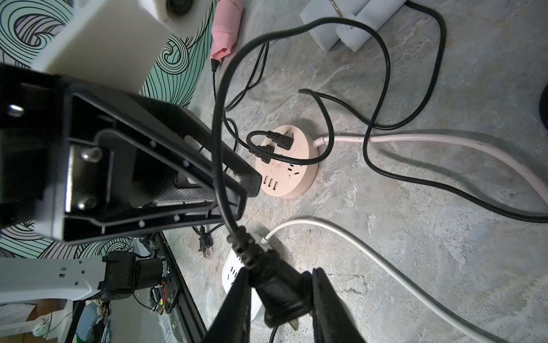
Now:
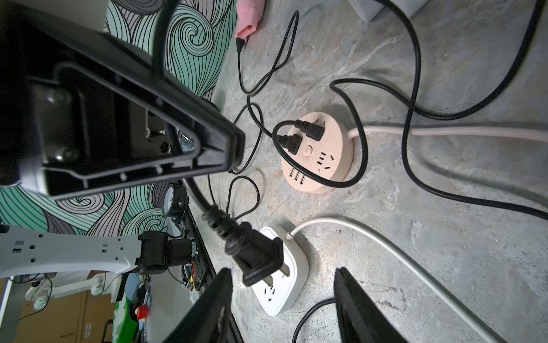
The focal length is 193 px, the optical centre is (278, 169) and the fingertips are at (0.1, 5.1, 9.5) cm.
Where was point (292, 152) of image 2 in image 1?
[265, 161]
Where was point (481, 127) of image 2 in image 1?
[412, 134]
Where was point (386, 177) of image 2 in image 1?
[345, 178]
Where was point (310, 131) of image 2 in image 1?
[280, 141]
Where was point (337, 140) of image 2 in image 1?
[304, 149]
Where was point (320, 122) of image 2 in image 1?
[289, 134]
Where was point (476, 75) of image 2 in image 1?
[406, 95]
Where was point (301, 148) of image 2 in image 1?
[273, 157]
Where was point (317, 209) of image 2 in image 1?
[289, 212]
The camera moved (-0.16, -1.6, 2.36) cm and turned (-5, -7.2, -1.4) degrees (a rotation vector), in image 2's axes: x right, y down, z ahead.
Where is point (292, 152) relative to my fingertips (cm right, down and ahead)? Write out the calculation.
Match in image 1: (265, 161)
Lens distortion: small
With the camera's turn undone = (265, 161) rotated by (5, 7.2, 1.4) degrees = (290, 144)
Parallax in y = 144 − 152 = -8 px, too small to triangulate
Depth by eye ≈ 28.8 cm
Right of the camera ≈ 2.1 cm
Down from the camera ≈ -2.3 cm
Offset = (right, down, depth) − fingertips = (2.1, -2.3, 28.8) − (0.1, 5.1, 9.5) = (2.0, -7.4, 19.3) cm
Between the fingers? no
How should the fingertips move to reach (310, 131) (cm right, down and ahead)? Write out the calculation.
Match in image 1: (280, 141)
Lens distortion: small
With the camera's turn undone = (280, 141) rotated by (5, 7.2, 1.4) degrees = (306, 124)
Parallax in y = 124 − 131 = -7 px, too small to triangulate
Depth by eye ≈ 25.3 cm
Right of the camera ≈ 4.2 cm
Down from the camera ≈ -4.7 cm
Offset = (right, down, depth) − fingertips = (4.2, -4.7, 25.3) − (0.1, 5.1, 9.5) = (4.1, -9.8, 15.8) cm
Between the fingers? no
